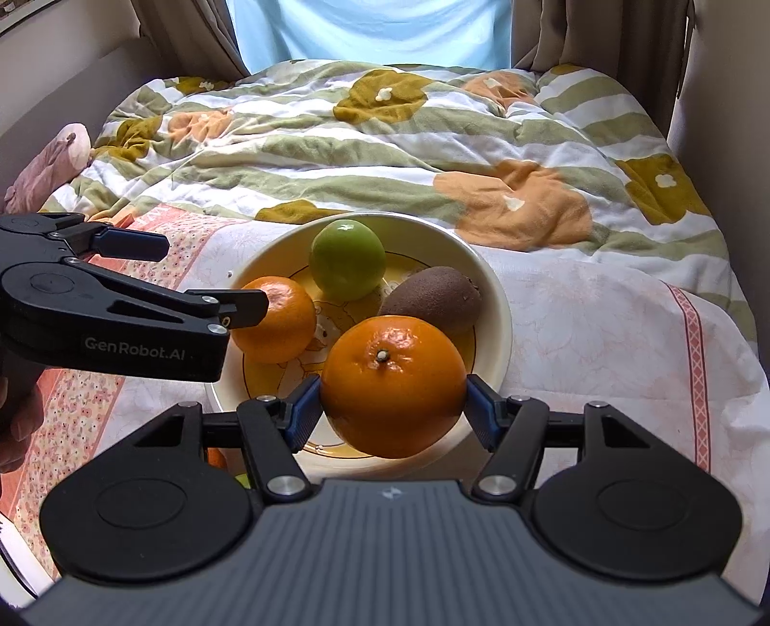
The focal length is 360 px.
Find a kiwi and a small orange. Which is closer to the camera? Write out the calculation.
Kiwi: pixel (445, 298), depth ≈ 21.4 cm
Small orange: pixel (394, 374), depth ≈ 11.6 cm
Comparison: 11.6 < 21.4
Answer: small orange
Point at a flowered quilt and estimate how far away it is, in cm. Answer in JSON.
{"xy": [554, 163], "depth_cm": 60.9}
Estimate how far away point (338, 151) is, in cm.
71.7
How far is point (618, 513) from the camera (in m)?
0.043
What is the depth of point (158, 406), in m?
0.229
